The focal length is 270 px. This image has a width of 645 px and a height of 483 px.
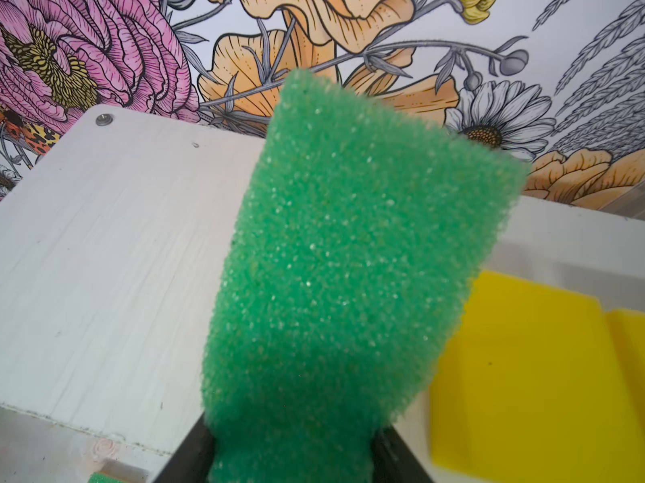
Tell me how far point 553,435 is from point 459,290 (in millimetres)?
88

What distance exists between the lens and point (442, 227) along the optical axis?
73 mm

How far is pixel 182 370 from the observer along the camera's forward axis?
0.124m

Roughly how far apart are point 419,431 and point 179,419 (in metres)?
0.112

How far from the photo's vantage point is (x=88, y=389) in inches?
4.42

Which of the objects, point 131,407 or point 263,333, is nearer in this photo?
point 263,333

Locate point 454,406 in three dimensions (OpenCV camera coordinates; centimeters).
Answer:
(5.5, 6.5, 11.7)

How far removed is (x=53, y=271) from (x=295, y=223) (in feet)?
0.529

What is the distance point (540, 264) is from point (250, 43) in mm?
303

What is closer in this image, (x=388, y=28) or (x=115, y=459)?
(x=388, y=28)

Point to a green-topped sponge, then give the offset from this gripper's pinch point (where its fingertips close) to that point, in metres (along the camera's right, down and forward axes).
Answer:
(352, 250), offset (0.019, -0.053, -0.020)

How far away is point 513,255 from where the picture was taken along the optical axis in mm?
195

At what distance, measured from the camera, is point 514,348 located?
12.8 cm

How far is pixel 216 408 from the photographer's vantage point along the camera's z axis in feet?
0.227

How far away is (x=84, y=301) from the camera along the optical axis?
13.2cm

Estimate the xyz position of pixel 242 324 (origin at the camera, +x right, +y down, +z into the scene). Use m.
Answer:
(-0.021, 0.021, 0.069)

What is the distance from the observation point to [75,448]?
13.50 inches

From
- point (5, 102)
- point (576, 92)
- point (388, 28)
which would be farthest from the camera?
point (5, 102)
